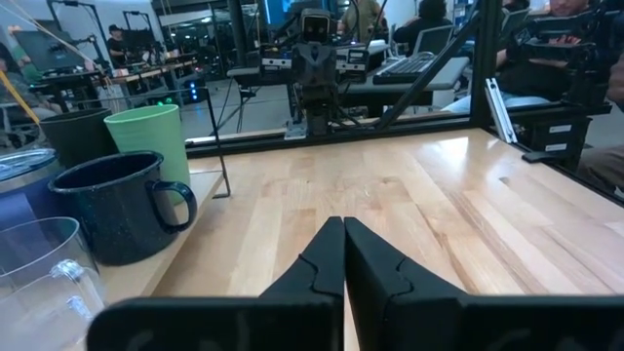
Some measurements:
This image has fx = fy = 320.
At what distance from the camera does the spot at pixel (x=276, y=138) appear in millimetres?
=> 755
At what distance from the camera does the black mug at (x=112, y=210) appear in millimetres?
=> 283
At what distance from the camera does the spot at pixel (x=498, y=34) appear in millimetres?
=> 626
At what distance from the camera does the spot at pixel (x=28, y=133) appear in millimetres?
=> 3929
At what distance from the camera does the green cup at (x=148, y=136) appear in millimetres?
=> 366
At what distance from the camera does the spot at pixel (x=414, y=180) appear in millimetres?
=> 505
